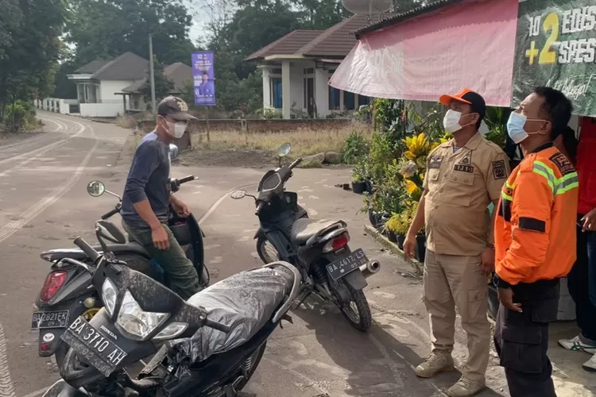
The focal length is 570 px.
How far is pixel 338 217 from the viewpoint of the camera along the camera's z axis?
9.25 metres

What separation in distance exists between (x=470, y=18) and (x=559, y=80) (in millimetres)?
1325

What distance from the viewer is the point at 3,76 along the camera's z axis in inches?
1188

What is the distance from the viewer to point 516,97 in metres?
4.23

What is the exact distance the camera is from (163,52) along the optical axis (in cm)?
6216

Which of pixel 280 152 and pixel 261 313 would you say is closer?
pixel 261 313

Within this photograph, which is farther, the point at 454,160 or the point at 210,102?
the point at 210,102

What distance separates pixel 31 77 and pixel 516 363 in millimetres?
33883

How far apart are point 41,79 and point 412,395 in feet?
112

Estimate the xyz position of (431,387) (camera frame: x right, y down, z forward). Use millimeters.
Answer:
(891, 1263, 3812)

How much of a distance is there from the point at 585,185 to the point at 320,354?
2289 mm

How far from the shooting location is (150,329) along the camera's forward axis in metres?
2.40

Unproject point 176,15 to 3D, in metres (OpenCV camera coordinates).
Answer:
(-13.47, -20.22, 62.88)

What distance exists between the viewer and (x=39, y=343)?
141 inches

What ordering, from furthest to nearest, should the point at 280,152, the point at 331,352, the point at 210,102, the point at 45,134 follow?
the point at 45,134 → the point at 210,102 → the point at 280,152 → the point at 331,352

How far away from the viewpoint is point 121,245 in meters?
4.12

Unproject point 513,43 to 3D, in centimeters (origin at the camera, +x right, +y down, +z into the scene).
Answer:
(161, -116, 425)

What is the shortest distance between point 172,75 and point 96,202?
129ft

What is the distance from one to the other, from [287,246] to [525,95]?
2456 millimetres

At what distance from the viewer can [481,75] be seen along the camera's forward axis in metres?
4.64

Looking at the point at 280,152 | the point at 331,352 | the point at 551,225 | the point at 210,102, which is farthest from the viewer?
the point at 210,102

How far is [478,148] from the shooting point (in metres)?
3.57

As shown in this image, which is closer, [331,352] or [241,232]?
[331,352]
